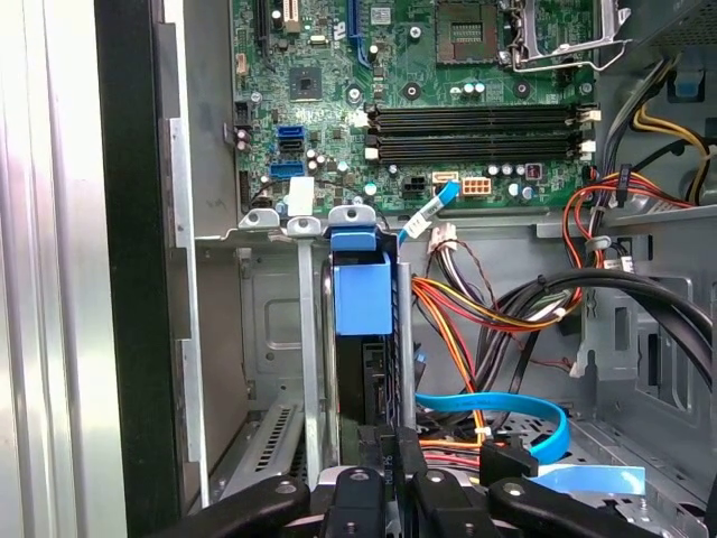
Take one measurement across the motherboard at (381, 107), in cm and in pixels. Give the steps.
Real size ≈ 24.1 cm
Edge pixels: (234, 107), (594, 107)
Size in the image = 594 − 234 = 360 px
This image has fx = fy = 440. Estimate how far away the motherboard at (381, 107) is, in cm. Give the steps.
Distance = focal length × real size ÷ size in the image = 440 × 24.1 ÷ 360 = 29.5 cm
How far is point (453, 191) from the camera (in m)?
0.260
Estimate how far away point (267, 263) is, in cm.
32.3
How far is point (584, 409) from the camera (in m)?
0.327
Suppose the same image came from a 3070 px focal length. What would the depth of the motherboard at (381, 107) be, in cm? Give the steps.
Distance = focal length × real size ÷ size in the image = 3070 × 24.1 ÷ 360 = 205.5 cm
